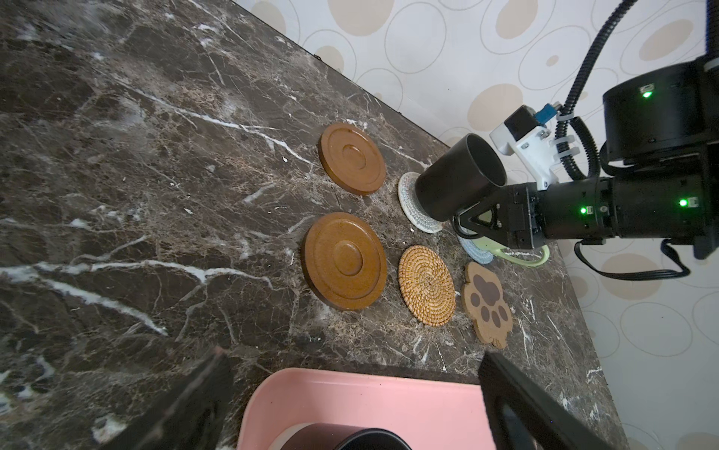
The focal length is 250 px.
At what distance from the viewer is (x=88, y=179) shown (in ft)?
0.661

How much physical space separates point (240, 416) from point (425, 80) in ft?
1.799

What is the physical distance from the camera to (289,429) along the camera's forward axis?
202 millimetres

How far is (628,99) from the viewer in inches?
8.26

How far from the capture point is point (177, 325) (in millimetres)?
196

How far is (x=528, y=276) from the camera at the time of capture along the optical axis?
53.1 cm

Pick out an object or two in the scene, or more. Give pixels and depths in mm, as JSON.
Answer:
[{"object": "whitish woven coaster", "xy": [408, 203], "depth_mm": 392}, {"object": "grey-blue coaster", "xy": [473, 249], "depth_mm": 445}]

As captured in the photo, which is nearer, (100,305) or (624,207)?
(100,305)

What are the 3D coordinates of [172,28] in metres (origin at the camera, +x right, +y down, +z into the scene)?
(-0.217, -0.217, 0.297)

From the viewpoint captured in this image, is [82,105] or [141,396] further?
[82,105]

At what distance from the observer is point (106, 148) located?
216 mm

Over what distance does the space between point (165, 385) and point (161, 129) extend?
0.212m

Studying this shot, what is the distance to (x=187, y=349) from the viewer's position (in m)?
0.194

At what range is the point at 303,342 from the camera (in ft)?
0.791

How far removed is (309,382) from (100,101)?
0.991 feet

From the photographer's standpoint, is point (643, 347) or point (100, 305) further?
point (643, 347)

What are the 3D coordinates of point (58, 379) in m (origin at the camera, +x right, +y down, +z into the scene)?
(-0.185, 0.089, 0.156)

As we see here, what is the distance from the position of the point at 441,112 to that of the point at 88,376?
0.612 meters
